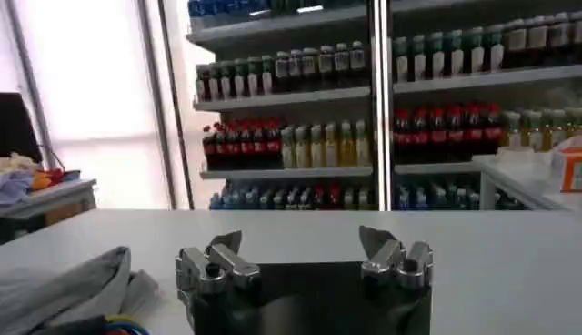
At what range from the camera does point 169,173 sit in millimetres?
2386

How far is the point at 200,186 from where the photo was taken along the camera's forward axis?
2350 millimetres

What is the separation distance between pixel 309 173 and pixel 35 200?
1108mm

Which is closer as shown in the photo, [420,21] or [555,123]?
[555,123]

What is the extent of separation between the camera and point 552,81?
142.6cm

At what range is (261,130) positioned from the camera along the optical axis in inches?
59.91

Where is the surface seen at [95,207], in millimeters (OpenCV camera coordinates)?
(-930, 157, 1392)

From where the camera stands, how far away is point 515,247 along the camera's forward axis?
47.5 centimetres

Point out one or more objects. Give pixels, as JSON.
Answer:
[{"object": "shirt", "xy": [64, 287]}]

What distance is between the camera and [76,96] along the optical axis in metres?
2.493

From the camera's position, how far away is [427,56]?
1.287 metres

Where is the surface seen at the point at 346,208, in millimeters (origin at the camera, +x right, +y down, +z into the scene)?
(252, 166, 1449)

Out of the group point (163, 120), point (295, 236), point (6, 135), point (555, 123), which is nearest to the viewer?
point (295, 236)

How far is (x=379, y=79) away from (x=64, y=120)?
107.29 inches

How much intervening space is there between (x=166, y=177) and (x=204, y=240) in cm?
197.5

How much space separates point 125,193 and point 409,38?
248.1 cm

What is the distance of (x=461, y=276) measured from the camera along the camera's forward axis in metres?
0.415
